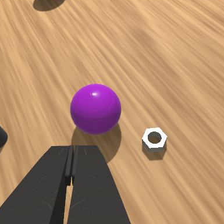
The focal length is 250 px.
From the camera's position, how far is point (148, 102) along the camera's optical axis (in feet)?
0.711

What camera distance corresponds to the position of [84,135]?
0.206m

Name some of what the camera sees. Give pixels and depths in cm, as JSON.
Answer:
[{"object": "ball", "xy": [95, 109], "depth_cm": 17.5}, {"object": "nut", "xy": [154, 134], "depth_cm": 19.6}]

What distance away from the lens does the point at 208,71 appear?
22.8cm

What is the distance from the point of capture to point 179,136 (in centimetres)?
19.7

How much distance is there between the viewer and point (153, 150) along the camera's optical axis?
0.190 m

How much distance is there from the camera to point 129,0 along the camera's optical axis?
299mm

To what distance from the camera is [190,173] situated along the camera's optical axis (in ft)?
0.595

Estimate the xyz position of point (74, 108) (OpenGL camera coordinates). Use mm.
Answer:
(-27, 3, -181)

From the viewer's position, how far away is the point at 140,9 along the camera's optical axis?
0.940ft
